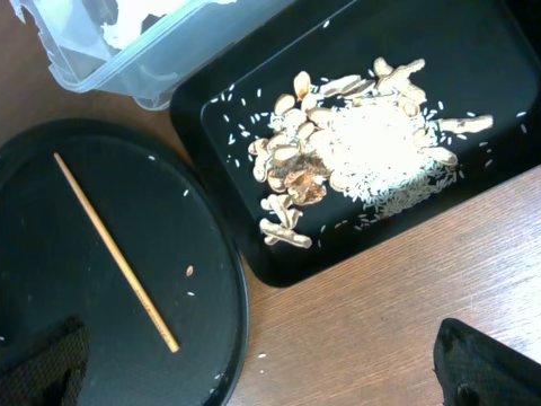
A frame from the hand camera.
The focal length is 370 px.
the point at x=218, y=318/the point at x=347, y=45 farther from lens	The point at x=218, y=318
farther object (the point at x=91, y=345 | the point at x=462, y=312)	The point at x=91, y=345
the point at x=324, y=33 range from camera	30.5 centimetres
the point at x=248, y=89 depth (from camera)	32.5 centimetres
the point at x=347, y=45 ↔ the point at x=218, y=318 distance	27.1 centimetres
